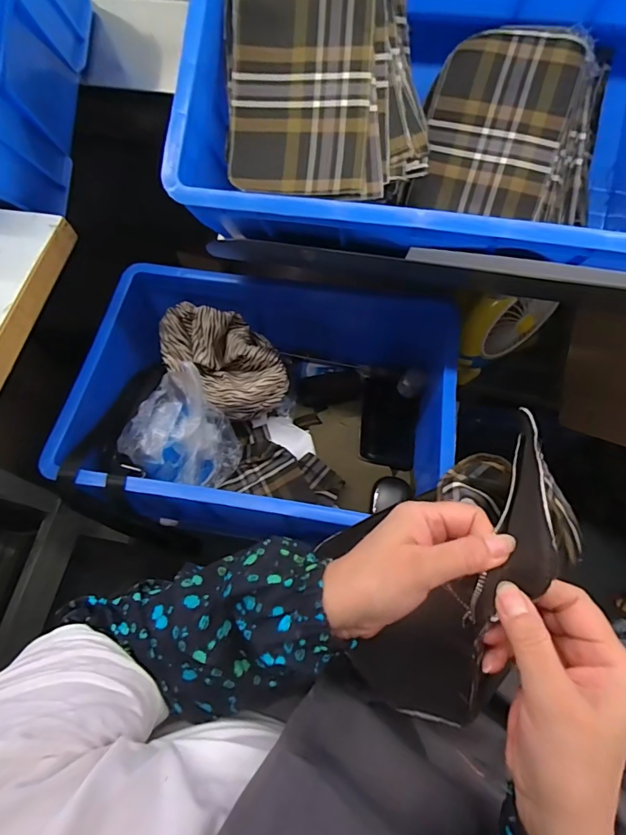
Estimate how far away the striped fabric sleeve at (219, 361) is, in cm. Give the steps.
Edge pixels: (166, 310), (280, 404)
True size ~ 23.8 cm
Size in the image = sqrt((280 - 166)**2 + (404 - 310)**2) = 148 px
Focal length ~ 450 px
Depth = focal length * true size / size in the image = 450 * 23.8 / 148 = 72.4 cm
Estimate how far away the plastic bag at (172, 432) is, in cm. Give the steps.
Edge pixels: (144, 400), (231, 475)
True size ~ 17.7 cm
Size in the image = sqrt((231 - 144)**2 + (475 - 400)**2) = 115 px
Depth = focal length * true size / size in the image = 450 * 17.7 / 115 = 69.3 cm
